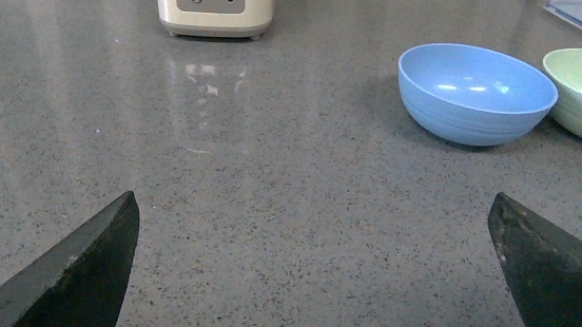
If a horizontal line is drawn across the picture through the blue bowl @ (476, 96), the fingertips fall below it.
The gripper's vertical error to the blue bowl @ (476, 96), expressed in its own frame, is 0.122m down.
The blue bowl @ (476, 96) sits 0.380m from the gripper's fingertips.
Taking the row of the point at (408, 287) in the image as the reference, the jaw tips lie above it.
